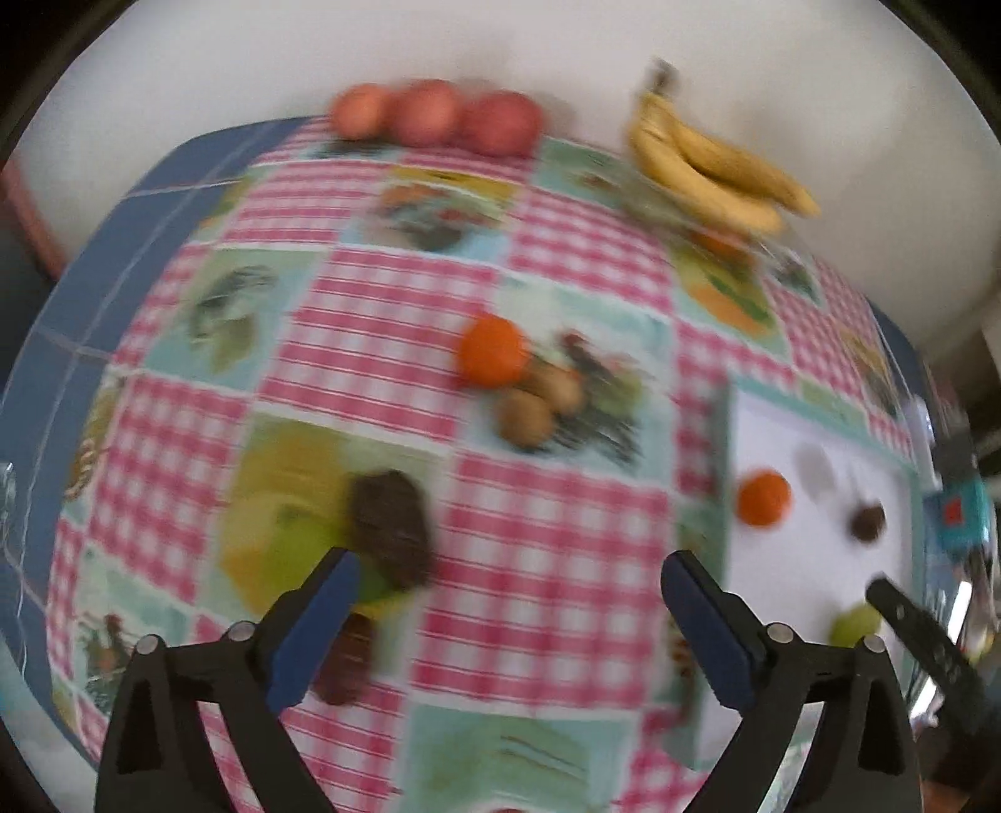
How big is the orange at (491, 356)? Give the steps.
Real size ≈ 3.7 cm
Edge pixels: (481, 389), (504, 319)
Size in the image = √((504 - 481)² + (389 - 319)²) = 74 px
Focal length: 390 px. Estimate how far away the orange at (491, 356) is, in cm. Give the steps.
Depth = focal length × real size / size in the image = 390 × 3.7 / 74 = 19.5 cm
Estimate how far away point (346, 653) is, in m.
0.13
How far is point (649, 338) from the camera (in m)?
0.23
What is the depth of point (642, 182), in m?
0.23
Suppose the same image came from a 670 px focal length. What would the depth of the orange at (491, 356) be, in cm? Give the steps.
Depth = focal length × real size / size in the image = 670 × 3.7 / 74 = 33.5 cm
